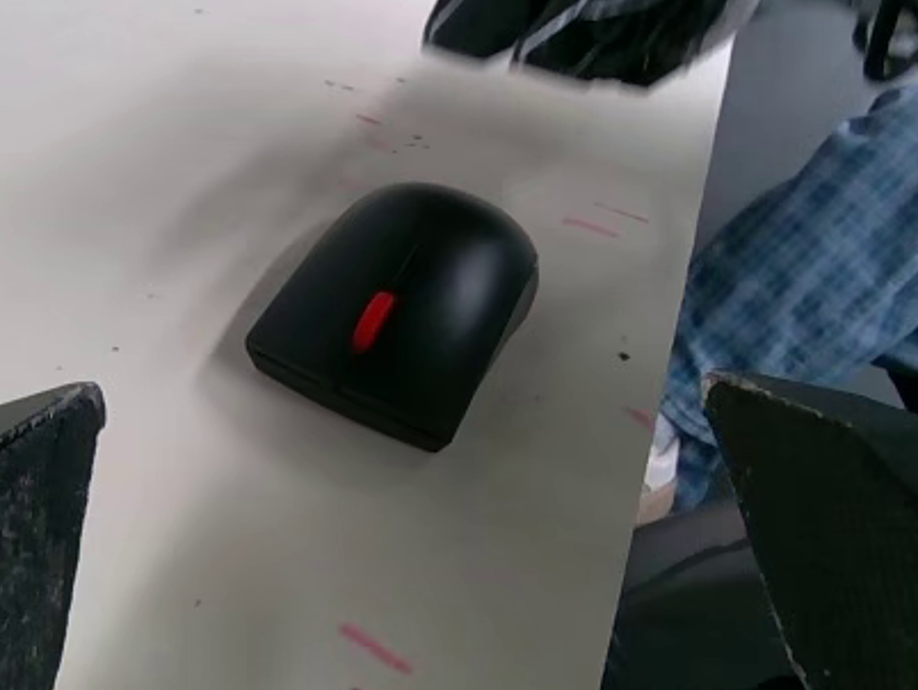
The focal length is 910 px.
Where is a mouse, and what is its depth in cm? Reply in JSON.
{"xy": [389, 327], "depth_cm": 22.7}
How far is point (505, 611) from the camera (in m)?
0.19
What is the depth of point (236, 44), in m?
0.39
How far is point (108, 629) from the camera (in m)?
0.17
